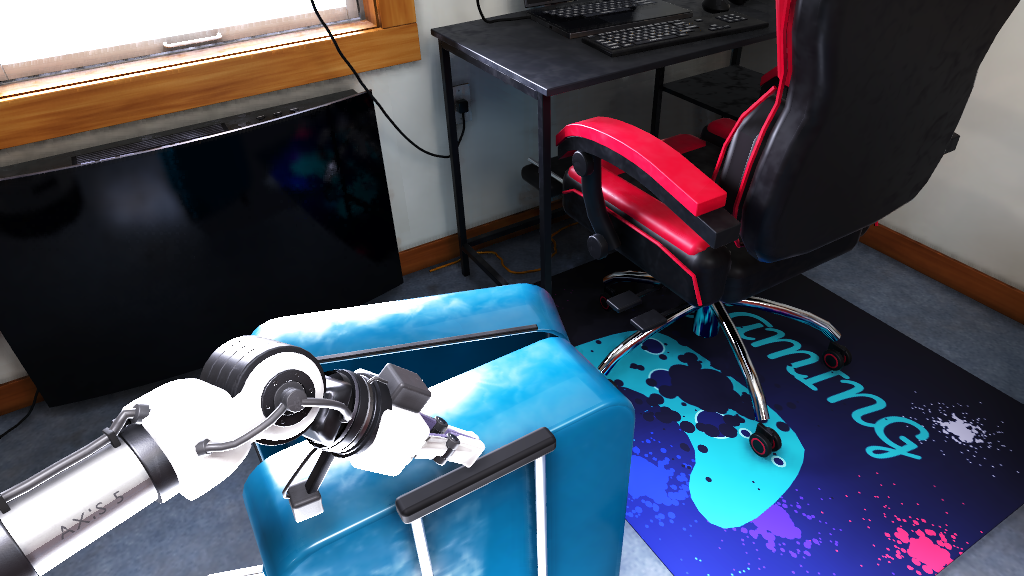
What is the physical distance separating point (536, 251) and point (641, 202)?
825mm

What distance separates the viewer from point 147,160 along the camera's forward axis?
4.647ft

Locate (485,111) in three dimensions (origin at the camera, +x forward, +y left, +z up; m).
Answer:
(1.971, 0.078, 0.521)

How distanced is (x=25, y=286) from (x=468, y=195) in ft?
3.797

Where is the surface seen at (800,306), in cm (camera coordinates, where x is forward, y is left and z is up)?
(189.7, -81.9, -5.3)

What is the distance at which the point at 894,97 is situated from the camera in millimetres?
1048

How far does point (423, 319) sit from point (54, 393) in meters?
1.271

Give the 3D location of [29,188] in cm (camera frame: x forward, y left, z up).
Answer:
(135.0, 97.5, 20.1)

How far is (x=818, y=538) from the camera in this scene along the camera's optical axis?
1.313m

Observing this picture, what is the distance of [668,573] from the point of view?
4.168 ft

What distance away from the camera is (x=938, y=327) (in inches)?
71.17

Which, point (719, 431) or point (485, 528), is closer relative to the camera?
point (485, 528)

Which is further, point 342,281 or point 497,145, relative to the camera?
point 497,145

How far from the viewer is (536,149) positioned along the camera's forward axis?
213.8 centimetres

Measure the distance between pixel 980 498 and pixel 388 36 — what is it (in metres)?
1.693

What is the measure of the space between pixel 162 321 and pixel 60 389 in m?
0.297

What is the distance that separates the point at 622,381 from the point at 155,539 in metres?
1.095

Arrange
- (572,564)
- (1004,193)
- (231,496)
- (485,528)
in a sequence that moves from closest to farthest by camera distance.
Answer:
(485,528) < (572,564) < (231,496) < (1004,193)

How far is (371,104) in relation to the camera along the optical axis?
1672 mm

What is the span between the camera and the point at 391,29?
66.40 inches

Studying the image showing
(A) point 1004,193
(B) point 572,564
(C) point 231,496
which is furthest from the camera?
(A) point 1004,193

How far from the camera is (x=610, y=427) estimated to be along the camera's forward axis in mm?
754

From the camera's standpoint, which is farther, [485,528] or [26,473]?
[26,473]
